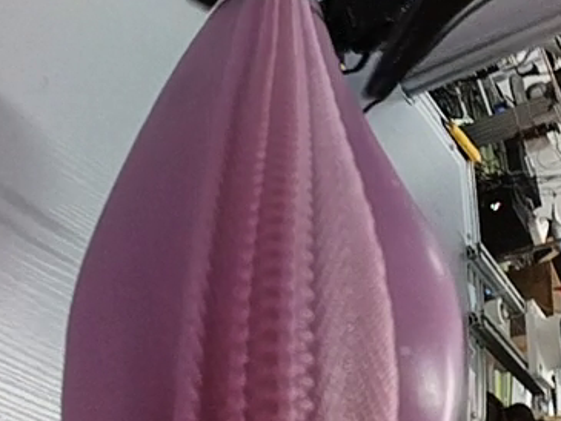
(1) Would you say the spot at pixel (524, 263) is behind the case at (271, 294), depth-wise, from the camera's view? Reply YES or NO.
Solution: YES
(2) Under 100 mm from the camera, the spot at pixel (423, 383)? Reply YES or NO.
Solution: YES
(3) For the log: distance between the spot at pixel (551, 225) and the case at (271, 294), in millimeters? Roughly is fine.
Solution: 3428 mm
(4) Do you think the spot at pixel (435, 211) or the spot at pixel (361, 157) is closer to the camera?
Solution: the spot at pixel (361, 157)
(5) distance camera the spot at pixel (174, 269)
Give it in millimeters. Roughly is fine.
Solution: 72 mm
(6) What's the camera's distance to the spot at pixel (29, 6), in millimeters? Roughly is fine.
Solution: 309 mm
